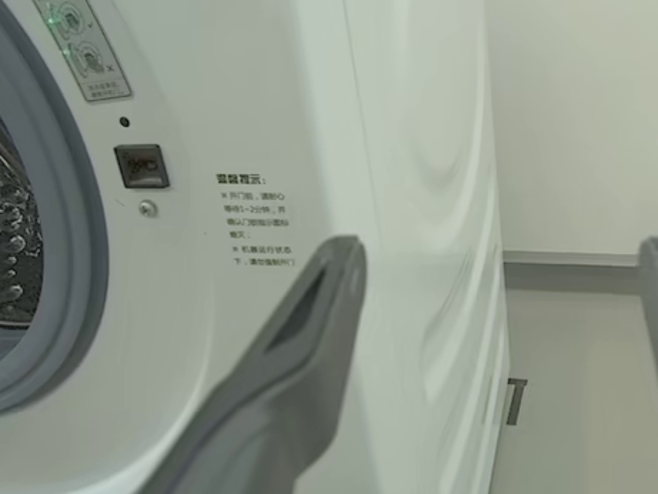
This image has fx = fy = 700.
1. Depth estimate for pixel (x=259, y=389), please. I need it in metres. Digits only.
0.082
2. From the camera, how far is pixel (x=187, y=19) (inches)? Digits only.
11.2
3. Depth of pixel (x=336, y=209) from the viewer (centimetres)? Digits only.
30.4
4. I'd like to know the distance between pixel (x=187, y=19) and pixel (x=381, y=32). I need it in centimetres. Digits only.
11.6
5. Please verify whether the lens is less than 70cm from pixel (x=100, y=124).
yep
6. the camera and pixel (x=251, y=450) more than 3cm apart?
yep
